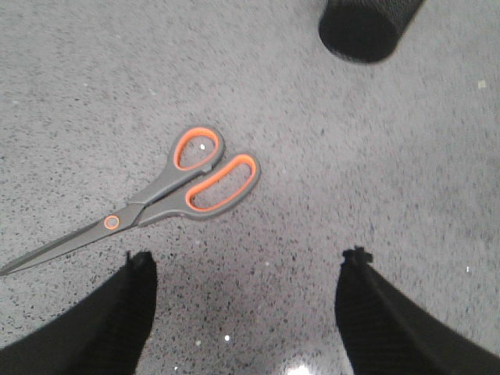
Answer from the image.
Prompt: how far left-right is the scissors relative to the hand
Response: left: 2.4 inches

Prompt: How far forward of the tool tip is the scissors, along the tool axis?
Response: 6.7 inches

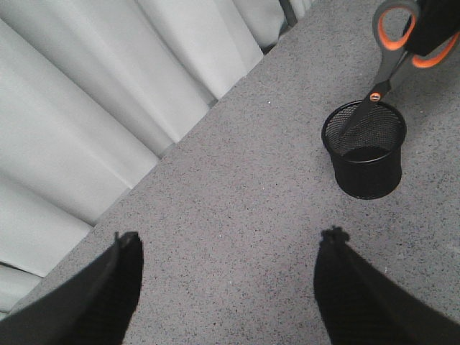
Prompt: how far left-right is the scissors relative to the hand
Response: right: 6.5 inches

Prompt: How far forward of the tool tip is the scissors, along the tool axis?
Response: 9.9 inches

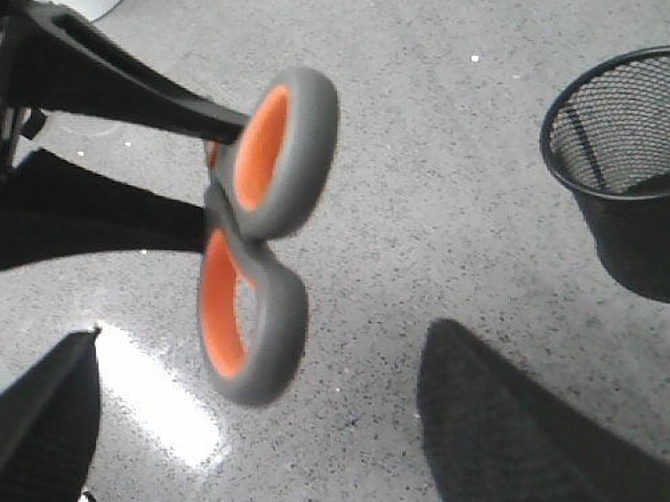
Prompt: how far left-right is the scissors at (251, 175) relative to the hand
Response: left: 0.1 inches

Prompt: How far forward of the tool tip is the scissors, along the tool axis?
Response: 2.1 inches

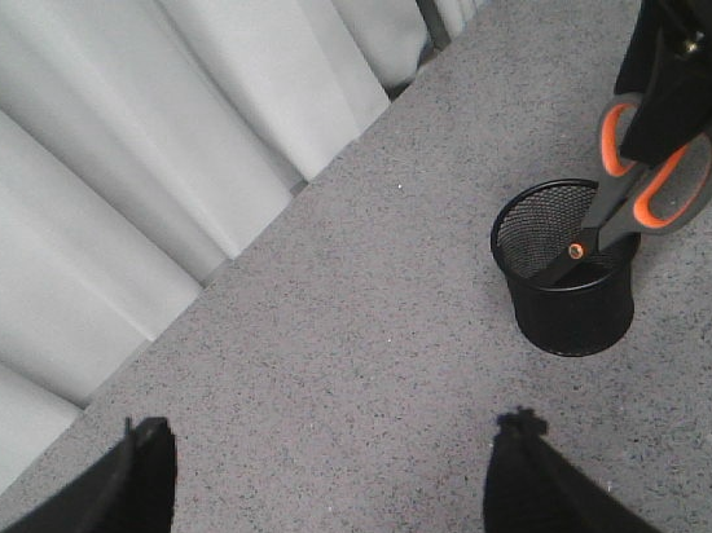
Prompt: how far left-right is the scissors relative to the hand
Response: right: 6.8 inches

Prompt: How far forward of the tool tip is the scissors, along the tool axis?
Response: 10.6 inches

